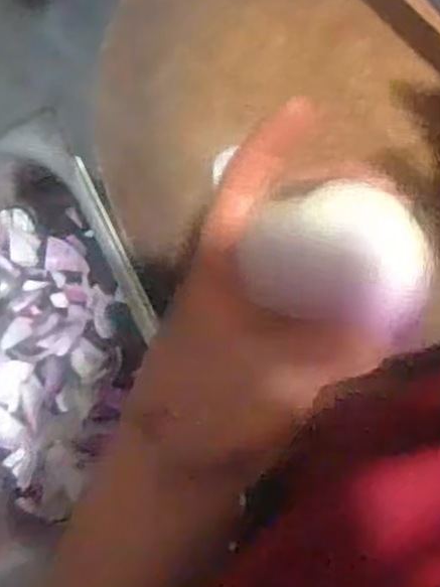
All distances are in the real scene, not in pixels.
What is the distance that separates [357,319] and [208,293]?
66 millimetres

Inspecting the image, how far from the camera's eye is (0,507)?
738 millimetres

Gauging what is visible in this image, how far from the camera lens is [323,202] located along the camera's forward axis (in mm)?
295

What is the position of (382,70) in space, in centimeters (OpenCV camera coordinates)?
(12.4, -17.0, 57.5)

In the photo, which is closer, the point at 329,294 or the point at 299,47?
the point at 329,294

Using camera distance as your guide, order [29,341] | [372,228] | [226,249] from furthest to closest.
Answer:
[29,341] > [226,249] > [372,228]

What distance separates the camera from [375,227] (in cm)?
29.3

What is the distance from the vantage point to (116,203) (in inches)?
24.87

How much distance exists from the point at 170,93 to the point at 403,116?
0.596 ft

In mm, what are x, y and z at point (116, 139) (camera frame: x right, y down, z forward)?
(-82, -123, 621)

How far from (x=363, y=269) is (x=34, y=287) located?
1.657 ft

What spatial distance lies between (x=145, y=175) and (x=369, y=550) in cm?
36.9

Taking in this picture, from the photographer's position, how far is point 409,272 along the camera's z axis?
0.298 m

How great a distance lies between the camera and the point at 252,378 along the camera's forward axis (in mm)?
337

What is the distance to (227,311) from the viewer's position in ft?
1.097

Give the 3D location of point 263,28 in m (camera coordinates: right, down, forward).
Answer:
(0.033, -0.207, 0.591)

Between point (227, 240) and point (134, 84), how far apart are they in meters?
0.322

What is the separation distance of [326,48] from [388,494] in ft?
1.198

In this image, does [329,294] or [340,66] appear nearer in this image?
[329,294]

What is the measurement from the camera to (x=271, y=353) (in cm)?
33.1

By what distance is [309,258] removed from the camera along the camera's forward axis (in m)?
0.303

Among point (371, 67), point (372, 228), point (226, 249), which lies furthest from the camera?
point (371, 67)
